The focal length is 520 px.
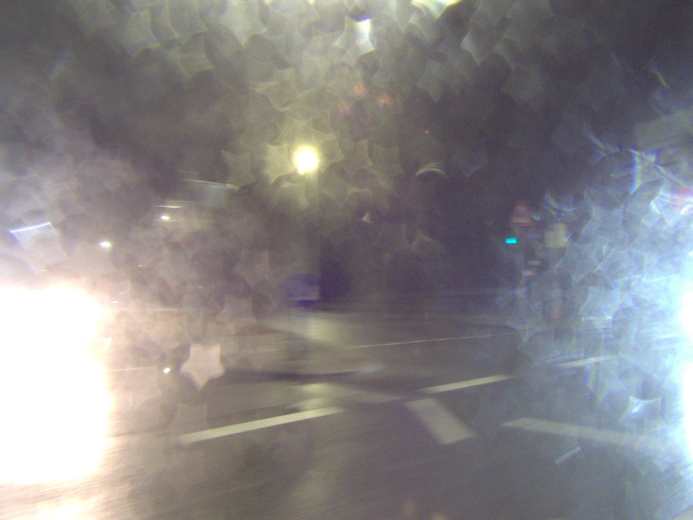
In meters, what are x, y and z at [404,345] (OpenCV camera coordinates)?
(1.18, 1.65, 10.43)

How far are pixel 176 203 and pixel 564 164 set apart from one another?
2837 cm

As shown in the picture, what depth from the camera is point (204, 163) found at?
3508 centimetres

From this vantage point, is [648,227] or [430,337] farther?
[648,227]

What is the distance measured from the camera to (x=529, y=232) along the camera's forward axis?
81.2 feet

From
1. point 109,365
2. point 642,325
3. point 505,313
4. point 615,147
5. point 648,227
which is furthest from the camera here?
point 615,147

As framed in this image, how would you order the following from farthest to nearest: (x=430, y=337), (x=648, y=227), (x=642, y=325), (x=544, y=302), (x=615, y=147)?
(x=615, y=147)
(x=544, y=302)
(x=648, y=227)
(x=642, y=325)
(x=430, y=337)

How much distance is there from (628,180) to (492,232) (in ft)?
26.8

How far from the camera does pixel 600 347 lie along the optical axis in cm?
979

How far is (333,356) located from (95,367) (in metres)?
3.86

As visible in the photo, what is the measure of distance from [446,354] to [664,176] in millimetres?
10219

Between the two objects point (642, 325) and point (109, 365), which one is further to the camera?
point (642, 325)

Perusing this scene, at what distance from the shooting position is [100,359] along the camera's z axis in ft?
31.2

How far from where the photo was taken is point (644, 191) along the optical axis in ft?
52.1

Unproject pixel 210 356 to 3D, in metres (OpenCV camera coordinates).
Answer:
(-2.33, 1.59, 9.03)

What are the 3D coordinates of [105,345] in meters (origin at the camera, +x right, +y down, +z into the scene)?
(-5.25, 1.80, 11.56)

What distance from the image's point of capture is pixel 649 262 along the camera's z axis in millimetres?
35229

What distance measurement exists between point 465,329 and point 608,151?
24164 millimetres

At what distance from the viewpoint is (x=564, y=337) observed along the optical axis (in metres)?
11.4

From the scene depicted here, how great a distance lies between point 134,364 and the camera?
8.81 meters

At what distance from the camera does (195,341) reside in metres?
11.0

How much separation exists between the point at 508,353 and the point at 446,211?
86.1 ft
